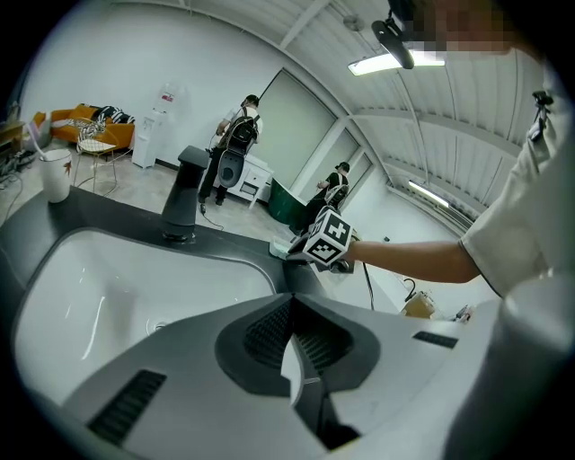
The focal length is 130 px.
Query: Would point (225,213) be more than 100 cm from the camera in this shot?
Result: yes
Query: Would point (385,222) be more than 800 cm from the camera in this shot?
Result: no
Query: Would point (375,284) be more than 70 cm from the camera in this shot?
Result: yes
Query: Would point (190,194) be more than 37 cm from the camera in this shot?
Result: no
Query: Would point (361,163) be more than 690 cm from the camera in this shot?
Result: no
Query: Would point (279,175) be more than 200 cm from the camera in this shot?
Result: yes
